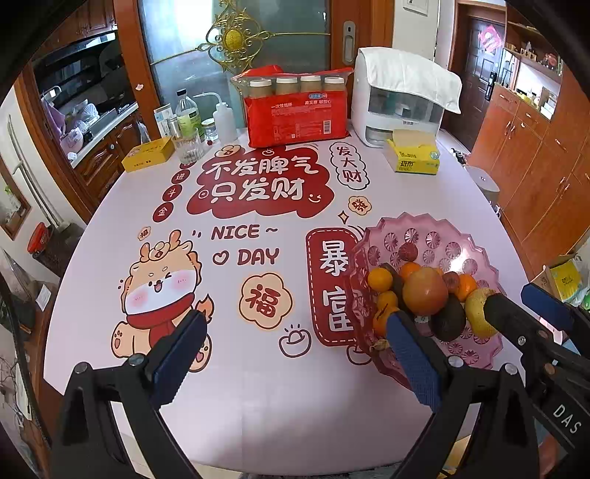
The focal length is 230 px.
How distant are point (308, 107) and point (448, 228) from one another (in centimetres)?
44.2

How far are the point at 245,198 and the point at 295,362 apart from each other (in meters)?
0.334

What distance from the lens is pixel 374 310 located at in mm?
290

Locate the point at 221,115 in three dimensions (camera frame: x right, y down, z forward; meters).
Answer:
(-0.209, -0.389, 0.551)

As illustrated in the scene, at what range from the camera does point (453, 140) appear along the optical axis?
2132 millimetres

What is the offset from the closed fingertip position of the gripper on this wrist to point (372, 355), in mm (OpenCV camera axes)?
(85, 78, 84)

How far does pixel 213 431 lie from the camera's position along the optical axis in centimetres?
21.6

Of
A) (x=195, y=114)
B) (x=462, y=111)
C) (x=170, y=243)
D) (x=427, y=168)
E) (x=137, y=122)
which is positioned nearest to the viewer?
(x=170, y=243)

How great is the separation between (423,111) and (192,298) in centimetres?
70.2

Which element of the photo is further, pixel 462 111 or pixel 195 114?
pixel 462 111

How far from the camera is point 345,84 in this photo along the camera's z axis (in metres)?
0.482

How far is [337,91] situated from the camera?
485mm

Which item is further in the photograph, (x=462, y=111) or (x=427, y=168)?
(x=462, y=111)

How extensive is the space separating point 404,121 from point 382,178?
18.9cm

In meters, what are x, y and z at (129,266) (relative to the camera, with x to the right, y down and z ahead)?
(-0.333, 0.034, 0.371)

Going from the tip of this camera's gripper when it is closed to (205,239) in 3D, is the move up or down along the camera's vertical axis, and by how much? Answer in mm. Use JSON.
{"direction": "up", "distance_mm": 55}

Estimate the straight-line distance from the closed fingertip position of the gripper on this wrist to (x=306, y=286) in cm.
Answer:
21.3

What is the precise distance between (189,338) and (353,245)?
1.086ft

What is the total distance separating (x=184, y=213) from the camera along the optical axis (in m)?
0.448

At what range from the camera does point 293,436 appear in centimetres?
21.6

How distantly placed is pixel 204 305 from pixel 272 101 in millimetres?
485

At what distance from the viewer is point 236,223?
421mm

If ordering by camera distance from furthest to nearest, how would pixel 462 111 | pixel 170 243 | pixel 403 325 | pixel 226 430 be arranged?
1. pixel 462 111
2. pixel 170 243
3. pixel 226 430
4. pixel 403 325

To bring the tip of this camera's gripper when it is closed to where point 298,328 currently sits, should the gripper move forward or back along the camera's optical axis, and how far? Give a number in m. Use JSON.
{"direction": "forward", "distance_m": 0.174}

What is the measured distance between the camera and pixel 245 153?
0.571 m

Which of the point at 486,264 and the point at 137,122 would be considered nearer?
the point at 486,264

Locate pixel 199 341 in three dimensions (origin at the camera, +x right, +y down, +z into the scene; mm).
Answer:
(-47, 46, 100)
